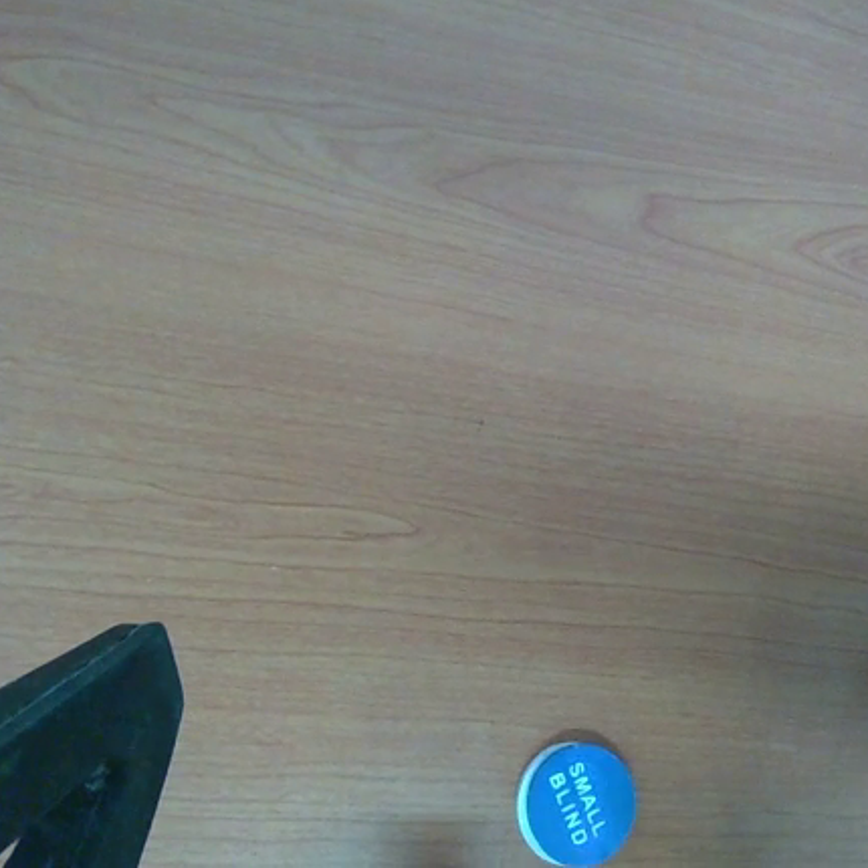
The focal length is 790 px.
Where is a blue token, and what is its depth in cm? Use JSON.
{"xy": [576, 802], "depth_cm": 32.3}
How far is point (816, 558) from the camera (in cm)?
38.9
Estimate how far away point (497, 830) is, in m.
0.320
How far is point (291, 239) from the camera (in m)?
0.357
